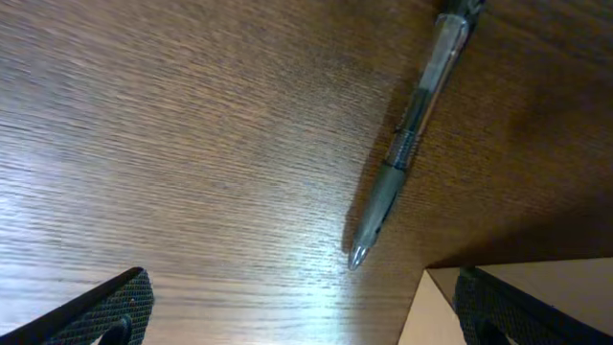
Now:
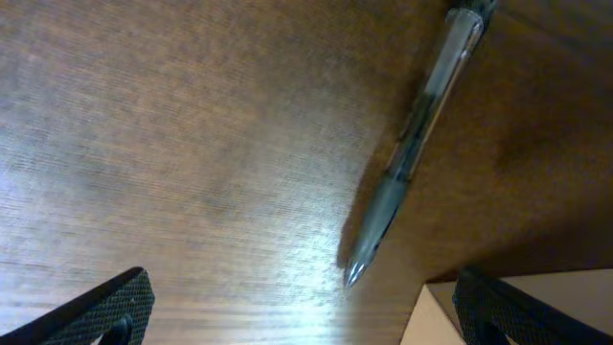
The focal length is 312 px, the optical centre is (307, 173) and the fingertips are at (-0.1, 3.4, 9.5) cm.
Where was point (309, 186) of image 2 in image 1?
[315, 175]
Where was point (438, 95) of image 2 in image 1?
[430, 91]
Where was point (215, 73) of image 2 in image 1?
[231, 74]
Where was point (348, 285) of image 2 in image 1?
[352, 268]
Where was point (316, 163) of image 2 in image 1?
[321, 154]
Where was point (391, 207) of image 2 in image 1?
[390, 195]
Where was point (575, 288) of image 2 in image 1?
[574, 275]
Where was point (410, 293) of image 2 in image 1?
[412, 278]
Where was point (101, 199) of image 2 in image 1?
[131, 187]
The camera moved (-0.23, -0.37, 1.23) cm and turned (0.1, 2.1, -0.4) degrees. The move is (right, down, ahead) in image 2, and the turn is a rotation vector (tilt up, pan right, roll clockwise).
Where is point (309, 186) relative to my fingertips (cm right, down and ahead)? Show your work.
Same point in image 1: (315, 175)
Lens distortion: small
Corrected for the turn = (315, 175) rotated by (-0.1, -2.1, 0.4) degrees = (304, 176)
Disparity in y = 176 - 186 = -10 px
Pixels from centre = 176 - 173 = 3 px
Depth = (focal length × move down - pixels from centre × move ahead) / disparity = (312 × (-0.37) - 3 × 1.23) / (-10) = (-115.44 - 3.69) / (-10) = -119.13 / (-10) = 11.9 cm
Right of the camera = (x - centre x) × depth / focal length = (309 - 307) × 11.9 / 312 = 0.1 cm
Down from the camera = (y - centre y) × depth / focal length = (186 - 173) × 11.9 / 312 = 0.5 cm
Offset = (right, down, depth) - fingertips = (0.1, 0.5, 11.9) - (-0.1, 3.4, 9.5) = (0.2, -2.9, 2.4) cm
Is that point where the fingertips would close? no
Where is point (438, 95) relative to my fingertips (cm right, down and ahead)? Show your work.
Same point in image 1: (430, 91)
Lens distortion: small
Corrected for the turn = (430, 91) rotated by (-0.1, -2.1, 0.4) degrees = (417, 94)
Disparity in x = 417 - 438 = -21 px
Pixels from centre = 417 - 307 = 110 px
Depth = (focal length × move right - pixels from centre × move ahead) / disparity = (312 × (-0.23) - 110 × 1.23) / (-21) = (-71.76 - 135.3) / (-21) = -207.06 / (-21) = 9.9 cm
Right of the camera = (x - centre x) × depth / focal length = (438 - 307) × 9.9 / 312 = 4.2 cm
Down from the camera = (y - centre y) × depth / focal length = (95 - 173) × 9.9 / 312 = -2.5 cm
Offset = (right, down, depth) - fingertips = (4.2, -2.5, 9.9) - (-0.1, 3.4, 9.5) = (4.3, -5.9, 0.4) cm
Is that point where the fingertips would close? no
